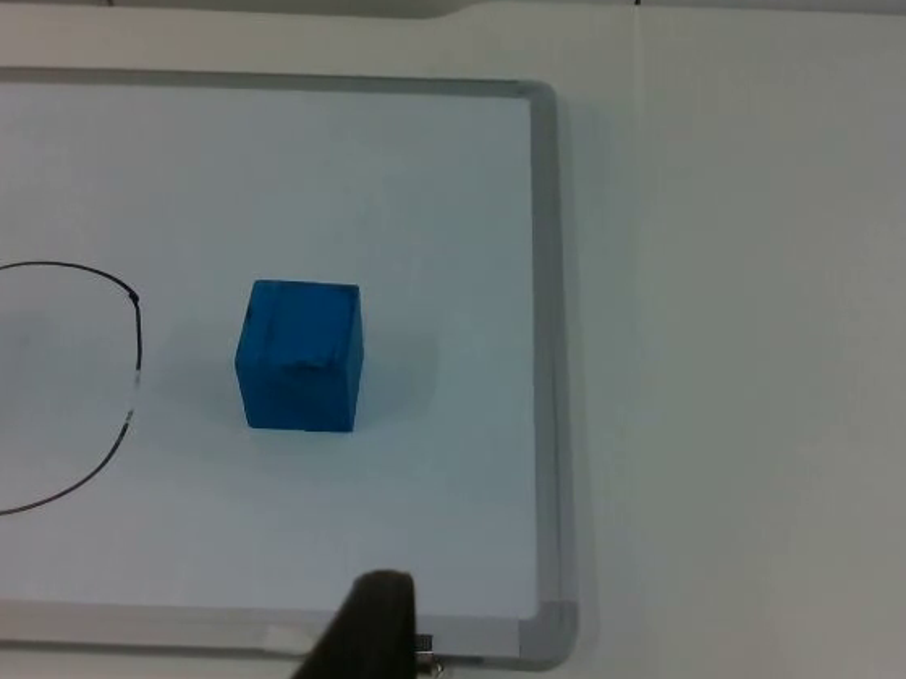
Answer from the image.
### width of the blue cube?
That'd be about 5.7 cm.

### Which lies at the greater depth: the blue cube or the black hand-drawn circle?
The black hand-drawn circle, by depth.

